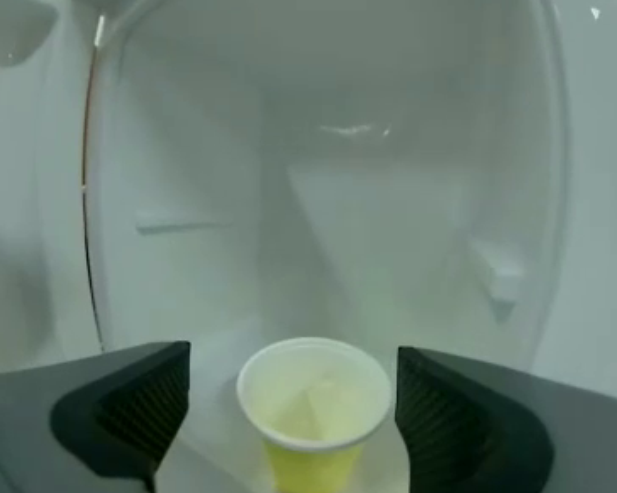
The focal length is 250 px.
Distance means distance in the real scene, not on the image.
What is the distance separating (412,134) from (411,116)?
1.43 inches

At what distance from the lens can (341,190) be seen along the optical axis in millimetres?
549

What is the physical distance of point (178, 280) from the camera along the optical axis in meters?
0.527

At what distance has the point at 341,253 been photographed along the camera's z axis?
22.81 inches

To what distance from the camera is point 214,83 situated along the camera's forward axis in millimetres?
486

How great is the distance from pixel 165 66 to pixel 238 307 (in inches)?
23.86

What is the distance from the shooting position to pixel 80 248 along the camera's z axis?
14.83 inches

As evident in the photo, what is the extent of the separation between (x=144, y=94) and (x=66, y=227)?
291 millimetres

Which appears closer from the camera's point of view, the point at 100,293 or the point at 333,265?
the point at 100,293

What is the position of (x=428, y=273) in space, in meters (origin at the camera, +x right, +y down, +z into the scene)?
(0.236, 0.056, 0.488)

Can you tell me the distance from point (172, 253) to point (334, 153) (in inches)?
16.23

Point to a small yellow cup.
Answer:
(316,434)

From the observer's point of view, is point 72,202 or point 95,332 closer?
point 72,202

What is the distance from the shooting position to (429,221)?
0.467 m

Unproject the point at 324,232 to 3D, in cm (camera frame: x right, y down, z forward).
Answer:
(3.7, -3.1, 59.1)

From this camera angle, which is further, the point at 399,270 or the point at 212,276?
the point at 212,276

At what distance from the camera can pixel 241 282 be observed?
0.678 m

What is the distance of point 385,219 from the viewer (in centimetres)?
51.2
